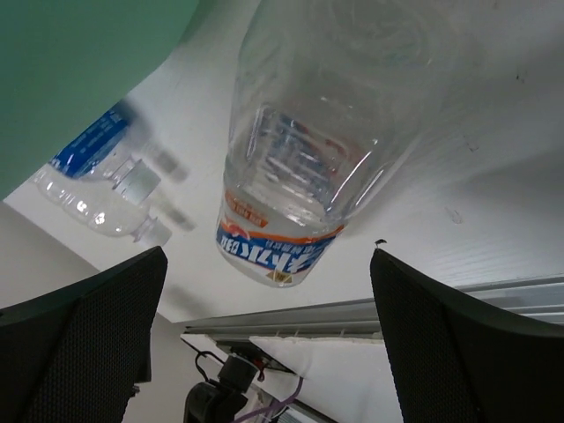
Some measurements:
the blue-labelled bottle at (88,150) to the spot at (404,74) dist (mm): 212
the blue-labelled bottle at (88,150) depth from viewpoint (mm): 240
the spot at (404,74) depth from viewpoint (mm): 142
the spot at (91,350) range from camera (mm): 93
the spot at (185,189) range from camera (mm): 307
distance the spot at (499,402) to the spot at (225,403) (mm): 607
the spot at (283,261) depth estimate (mm): 176
the spot at (225,403) distance from viewpoint (mm): 584
